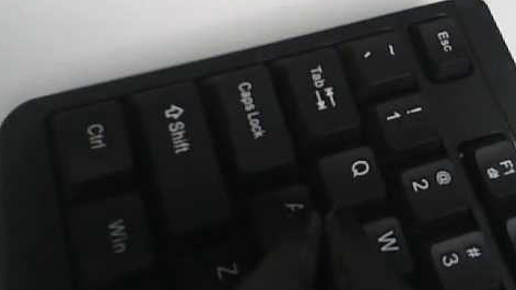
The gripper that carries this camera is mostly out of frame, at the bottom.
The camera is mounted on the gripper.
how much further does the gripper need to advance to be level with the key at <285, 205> 14 millimeters.
